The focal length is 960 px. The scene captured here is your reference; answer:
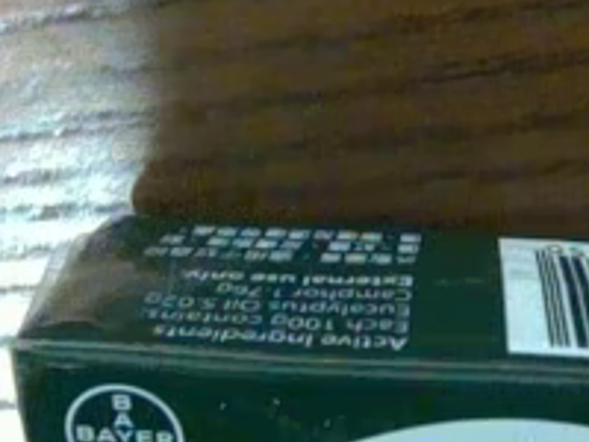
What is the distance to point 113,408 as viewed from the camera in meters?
0.064

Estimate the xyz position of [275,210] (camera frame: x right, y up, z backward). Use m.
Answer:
(-0.001, 0.001, -0.084)

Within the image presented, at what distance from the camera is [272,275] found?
7.2 cm

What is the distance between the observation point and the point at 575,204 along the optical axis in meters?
0.078

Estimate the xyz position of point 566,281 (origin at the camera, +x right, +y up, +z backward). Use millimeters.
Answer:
(21, -5, -70)

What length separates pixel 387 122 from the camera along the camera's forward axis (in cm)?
7.9

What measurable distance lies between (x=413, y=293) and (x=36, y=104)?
1.42 inches

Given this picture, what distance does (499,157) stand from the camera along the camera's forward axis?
0.256ft

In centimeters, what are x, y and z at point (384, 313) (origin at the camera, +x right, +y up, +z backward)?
(0.6, -0.6, -6.6)

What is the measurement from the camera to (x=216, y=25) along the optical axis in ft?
0.257

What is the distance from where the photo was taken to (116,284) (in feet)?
0.236

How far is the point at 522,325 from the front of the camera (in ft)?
0.209

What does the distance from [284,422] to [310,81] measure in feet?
0.097

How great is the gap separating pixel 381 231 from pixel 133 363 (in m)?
0.026

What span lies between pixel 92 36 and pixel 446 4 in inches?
1.11

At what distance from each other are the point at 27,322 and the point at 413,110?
33 mm

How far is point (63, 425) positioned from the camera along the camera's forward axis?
0.212ft

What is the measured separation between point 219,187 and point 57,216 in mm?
15
